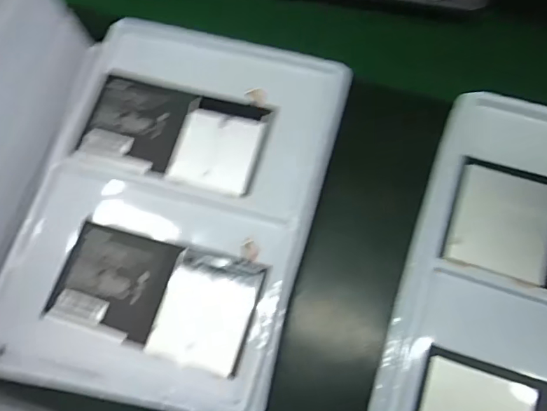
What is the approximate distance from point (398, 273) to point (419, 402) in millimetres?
117

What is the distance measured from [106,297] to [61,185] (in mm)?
114

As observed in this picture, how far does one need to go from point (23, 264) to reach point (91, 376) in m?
0.114

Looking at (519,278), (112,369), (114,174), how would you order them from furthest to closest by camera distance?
(114,174), (112,369), (519,278)

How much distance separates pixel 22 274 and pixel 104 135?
14.2cm

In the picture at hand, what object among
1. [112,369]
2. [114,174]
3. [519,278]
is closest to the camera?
[519,278]

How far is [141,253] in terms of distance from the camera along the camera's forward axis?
0.437m

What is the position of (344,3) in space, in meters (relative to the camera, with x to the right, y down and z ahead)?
(0.075, -0.213, 0.515)

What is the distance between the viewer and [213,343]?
40.7 centimetres

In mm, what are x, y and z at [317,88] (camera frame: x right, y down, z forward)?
(41, -108, 457)

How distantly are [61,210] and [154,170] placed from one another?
90 millimetres

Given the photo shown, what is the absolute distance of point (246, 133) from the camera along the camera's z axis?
46.0 centimetres

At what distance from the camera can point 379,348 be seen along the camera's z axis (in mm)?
418

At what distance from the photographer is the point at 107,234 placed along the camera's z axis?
0.446m

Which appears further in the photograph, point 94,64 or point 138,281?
point 94,64

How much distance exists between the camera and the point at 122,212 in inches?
17.76

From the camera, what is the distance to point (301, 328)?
0.464 metres

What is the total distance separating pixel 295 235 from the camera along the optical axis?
425mm

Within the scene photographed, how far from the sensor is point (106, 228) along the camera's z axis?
44.8cm

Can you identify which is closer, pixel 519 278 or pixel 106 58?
pixel 519 278

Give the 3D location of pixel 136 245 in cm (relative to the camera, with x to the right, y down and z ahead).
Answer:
(-11.9, 3.5, 44.0)

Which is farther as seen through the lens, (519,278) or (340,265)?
(340,265)
